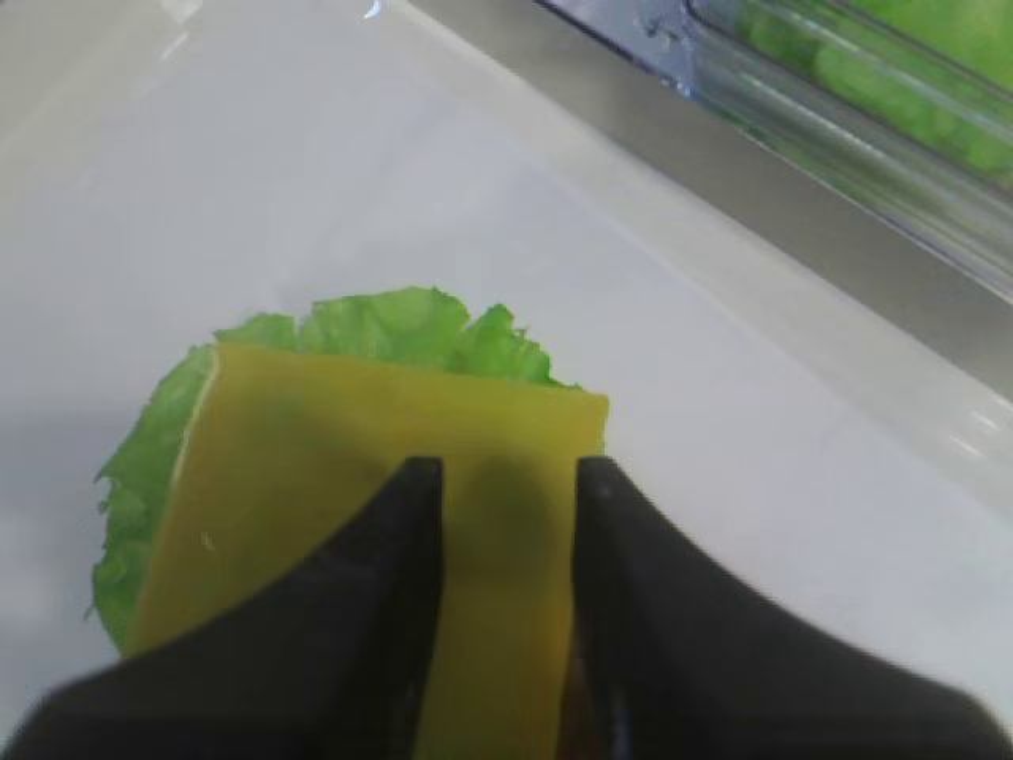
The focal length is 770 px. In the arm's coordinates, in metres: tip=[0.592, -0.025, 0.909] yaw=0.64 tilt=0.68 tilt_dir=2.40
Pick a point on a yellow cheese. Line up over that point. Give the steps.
Yellow cheese: pixel (296, 436)
Going straight down, the gripper lands at: (508, 514)
Gap right in the image ~ -0.033 m
Gap up in the image ~ 0.012 m
Image right, in the arm's axes = (cos(yaw), sin(yaw)) = (cos(0.64), sin(0.64)) = (0.802, 0.597)
Image up, in the arm's axes = (-sin(yaw), cos(yaw)) = (-0.597, 0.802)
Move = gap right * image right + gap up * image up = -0.033 * (0.802, 0.597) + 0.012 * (-0.597, 0.802) = (-0.034, -0.010) m
New position = tip + move = (0.592, -0.025) + (-0.034, -0.010) = (0.558, -0.035) m
Length of the move = sqrt((-0.034)**2 + (-0.010)**2) = 0.035 m
Lined up already (within 0.02 m)? 0.035 >= 0.02, so no
